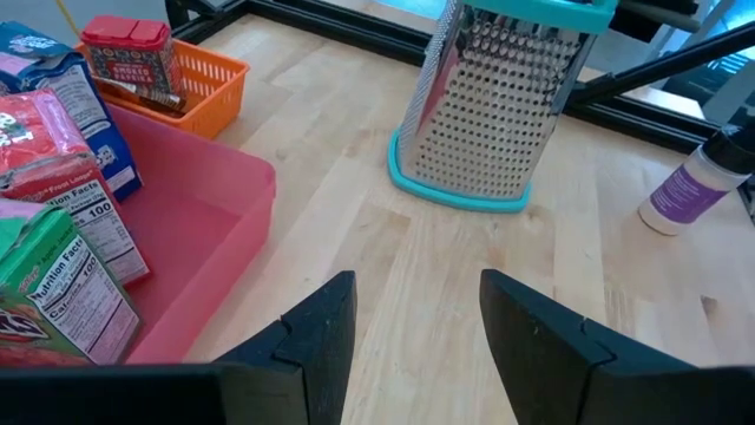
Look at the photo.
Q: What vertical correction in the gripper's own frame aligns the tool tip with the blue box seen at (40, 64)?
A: 64 millimetres up
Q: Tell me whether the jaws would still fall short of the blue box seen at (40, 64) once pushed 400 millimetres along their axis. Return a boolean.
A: false
